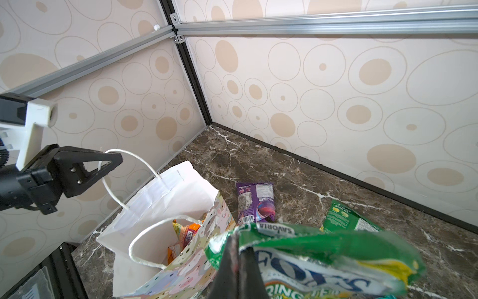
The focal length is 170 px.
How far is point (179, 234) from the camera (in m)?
0.41
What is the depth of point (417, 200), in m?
0.49
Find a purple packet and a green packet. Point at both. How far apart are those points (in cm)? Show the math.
Purple packet: at (254, 194), depth ~ 54.5 cm
Green packet: at (342, 218), depth ~ 45.9 cm
Gap in the image plane ~ 23.6 cm
Depth gap = 54.5 - 45.9 = 8.6 cm
Total distance = sqrt(gap in the image plane**2 + depth gap**2) = sqrt(23.6**2 + 8.6**2) = 25.1 cm
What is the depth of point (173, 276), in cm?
27.2
